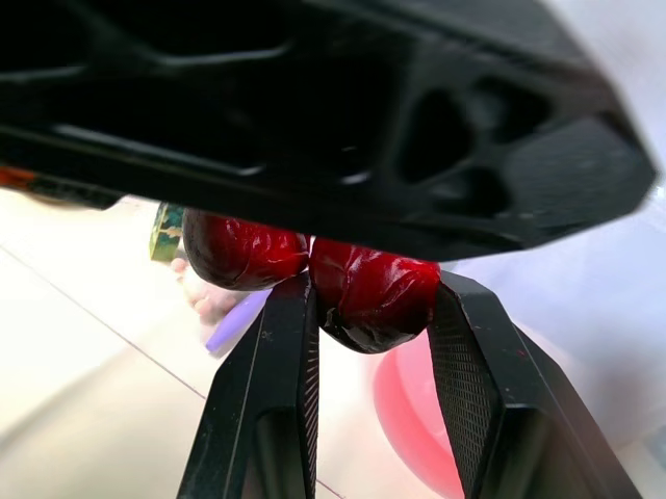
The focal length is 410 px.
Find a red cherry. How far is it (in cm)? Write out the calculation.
Location: (234, 254)
Endpoints: (184, 243), (303, 269)
Size in pixels = sqrt((303 - 184)^2 + (269 - 243)^2) = 122 px
Real size ≈ 2.7 cm
Distance from the camera = focal length * real size / size in pixels = 410 * 2.7 / 122 = 9.1 cm
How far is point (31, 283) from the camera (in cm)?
29.5
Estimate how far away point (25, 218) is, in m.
0.334
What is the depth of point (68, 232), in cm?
34.5
